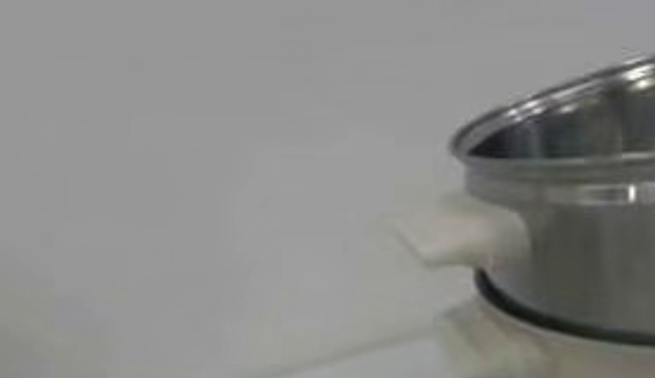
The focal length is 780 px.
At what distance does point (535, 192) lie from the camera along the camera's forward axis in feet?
1.05

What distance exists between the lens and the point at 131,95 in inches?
26.67

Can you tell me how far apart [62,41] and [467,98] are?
1.154 ft

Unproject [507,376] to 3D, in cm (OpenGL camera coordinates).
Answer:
(8.3, -8.8, -35.9)

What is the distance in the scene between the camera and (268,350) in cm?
72.1

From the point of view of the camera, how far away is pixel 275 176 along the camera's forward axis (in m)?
0.70

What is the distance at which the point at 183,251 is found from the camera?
702mm

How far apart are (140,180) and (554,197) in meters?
0.46

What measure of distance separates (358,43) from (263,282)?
0.23 m

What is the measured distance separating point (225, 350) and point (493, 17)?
38.0 centimetres

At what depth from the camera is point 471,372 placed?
367 millimetres

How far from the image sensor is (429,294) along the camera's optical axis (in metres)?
0.72

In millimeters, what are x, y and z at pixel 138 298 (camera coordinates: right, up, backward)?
(-175, -102, -705)

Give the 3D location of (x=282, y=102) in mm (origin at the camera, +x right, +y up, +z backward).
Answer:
(-40, 73, -689)

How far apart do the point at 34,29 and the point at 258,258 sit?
0.28 meters

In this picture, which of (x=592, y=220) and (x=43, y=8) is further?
(x=43, y=8)

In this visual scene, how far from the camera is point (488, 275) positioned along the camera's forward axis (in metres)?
0.37

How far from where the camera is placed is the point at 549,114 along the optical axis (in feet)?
1.60

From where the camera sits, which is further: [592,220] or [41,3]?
[41,3]

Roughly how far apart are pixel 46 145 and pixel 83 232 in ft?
0.27
